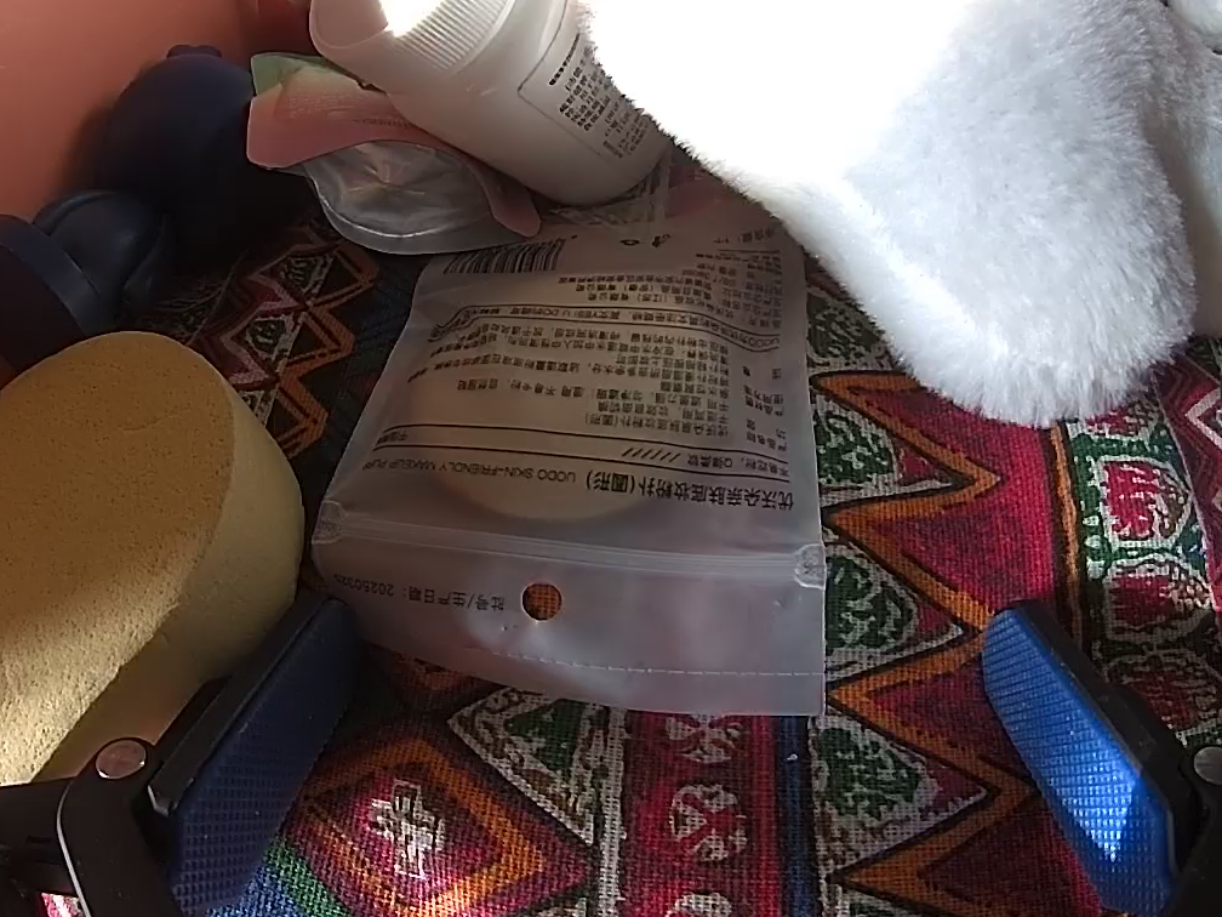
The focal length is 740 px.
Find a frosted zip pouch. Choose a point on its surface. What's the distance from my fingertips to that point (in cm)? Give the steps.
Where the fingertips would meet: at (660, 572), depth: about 13.1 cm
Frosted zip pouch: at (604, 463), depth: about 11.2 cm
Ahead = object depth - fingertip depth = 11.2 - 13.1 = -1.9 cm
Right of the fingertips: about -0.9 cm
Down from the fingertips: about -2.2 cm
Total distance = sqrt(ahead^2 + right^2 + down^2) = sqrt((-1.9)^2 + (-0.9)^2 + (-2.2)^2) = 3.0 cm
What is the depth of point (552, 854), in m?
0.084
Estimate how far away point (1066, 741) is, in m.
0.072
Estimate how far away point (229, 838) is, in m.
0.060
